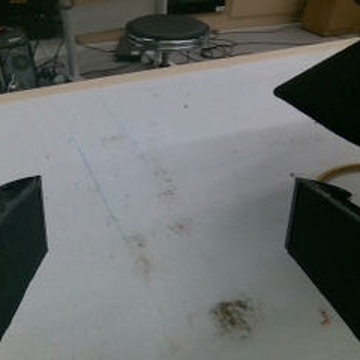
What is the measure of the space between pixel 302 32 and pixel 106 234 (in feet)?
10.261

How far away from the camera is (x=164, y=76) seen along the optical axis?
0.471 metres

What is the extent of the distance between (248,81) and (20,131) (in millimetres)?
312

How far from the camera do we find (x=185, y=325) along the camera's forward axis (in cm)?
19.9

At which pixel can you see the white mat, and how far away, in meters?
[178,150], 0.335 meters

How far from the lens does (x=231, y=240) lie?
0.253 metres

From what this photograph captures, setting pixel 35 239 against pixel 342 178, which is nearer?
pixel 35 239

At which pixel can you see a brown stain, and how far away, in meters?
[233,314], 0.209 meters

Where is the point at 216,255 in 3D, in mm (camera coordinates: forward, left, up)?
(241, -26, -55)

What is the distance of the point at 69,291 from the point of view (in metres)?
0.207

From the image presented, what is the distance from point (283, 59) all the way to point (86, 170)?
39.9 cm

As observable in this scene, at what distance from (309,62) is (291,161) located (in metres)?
0.287

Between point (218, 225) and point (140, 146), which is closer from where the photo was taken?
point (218, 225)

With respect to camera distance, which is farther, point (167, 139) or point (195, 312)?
point (167, 139)

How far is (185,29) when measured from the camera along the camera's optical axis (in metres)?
1.184

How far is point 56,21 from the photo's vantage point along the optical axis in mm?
2385

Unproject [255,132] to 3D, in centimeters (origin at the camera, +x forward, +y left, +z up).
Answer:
(37.1, -8.1, 5.2)

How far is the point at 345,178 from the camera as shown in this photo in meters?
0.323

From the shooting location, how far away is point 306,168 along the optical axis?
1.082ft
